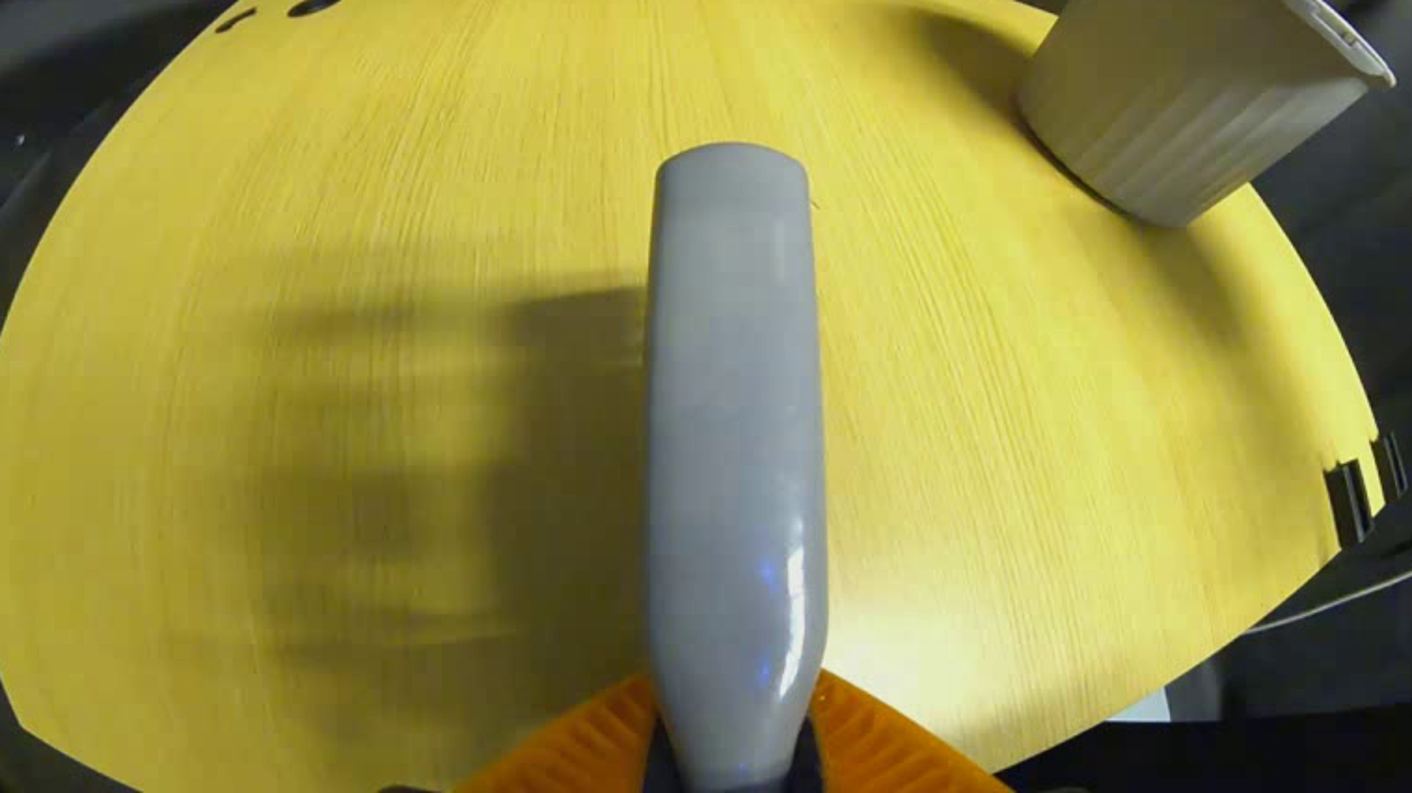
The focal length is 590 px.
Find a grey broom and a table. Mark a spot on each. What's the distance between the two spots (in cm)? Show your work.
Grey broom: pixel (734, 429), depth ≈ 10.0 cm
Table: pixel (386, 280), depth ≈ 20.5 cm
Difference in the image plane ≈ 15.2 cm
Depth difference = 20.5 − 10.0 = 10.5 cm
Straight-line distance = √(difference in the image plane² + depth difference²) = √(15.2² + 10.5²) = 18.5 cm
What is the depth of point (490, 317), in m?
0.207
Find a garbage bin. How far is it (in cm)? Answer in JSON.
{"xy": [1185, 75], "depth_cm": 19.8}
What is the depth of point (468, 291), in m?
0.210
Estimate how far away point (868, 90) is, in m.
0.294
